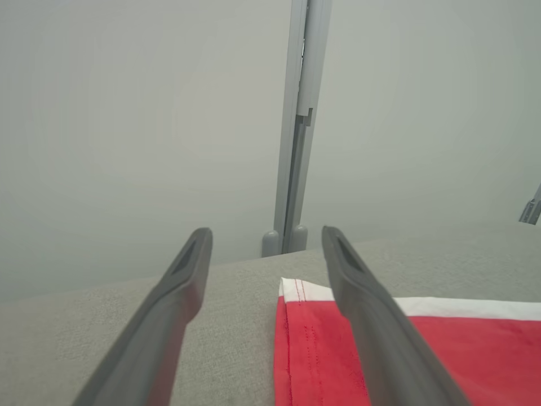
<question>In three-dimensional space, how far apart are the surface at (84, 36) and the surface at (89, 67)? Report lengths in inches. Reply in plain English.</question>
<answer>Measured in 3D, the distance from the surface at (84, 36) to the surface at (89, 67) is 1.5in.</answer>
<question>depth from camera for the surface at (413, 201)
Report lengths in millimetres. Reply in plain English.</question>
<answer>The z-distance from the camera to the surface at (413, 201) is 769mm.</answer>
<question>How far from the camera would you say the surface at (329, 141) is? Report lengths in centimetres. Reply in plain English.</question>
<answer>The surface at (329, 141) sits 59.9cm from the camera.</answer>
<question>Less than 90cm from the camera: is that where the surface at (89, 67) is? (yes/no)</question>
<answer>yes</answer>
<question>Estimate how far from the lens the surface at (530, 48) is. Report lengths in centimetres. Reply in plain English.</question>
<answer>The surface at (530, 48) has a depth from the camera of 67.9cm.</answer>
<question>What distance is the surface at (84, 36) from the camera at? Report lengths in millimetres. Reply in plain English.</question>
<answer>The distance between the lens and the surface at (84, 36) is 375mm.</answer>
